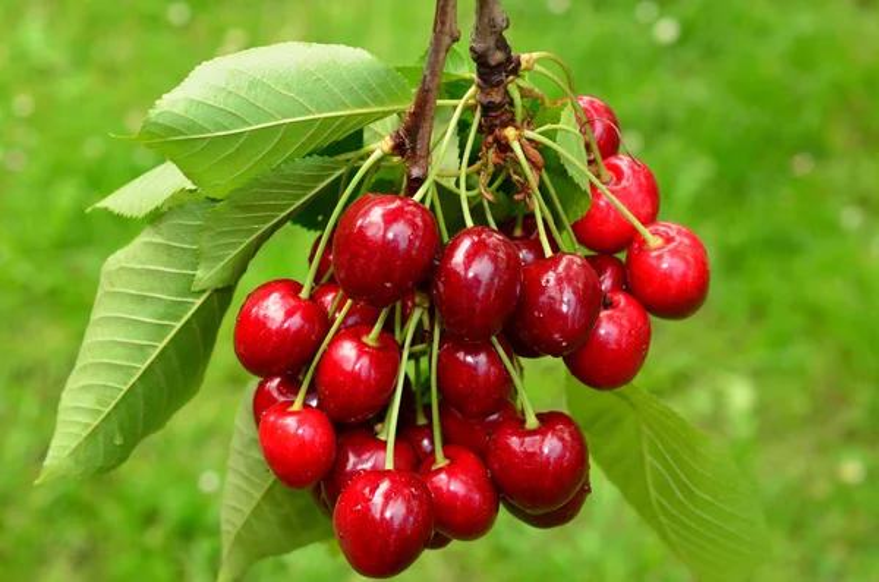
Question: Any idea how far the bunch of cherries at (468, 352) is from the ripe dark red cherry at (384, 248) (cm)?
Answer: roughly 3.4 cm

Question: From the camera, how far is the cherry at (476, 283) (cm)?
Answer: roughly 31.6 cm

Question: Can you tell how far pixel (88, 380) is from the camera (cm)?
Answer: roughly 37.0 cm

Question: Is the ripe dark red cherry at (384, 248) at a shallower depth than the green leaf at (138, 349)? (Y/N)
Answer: Y

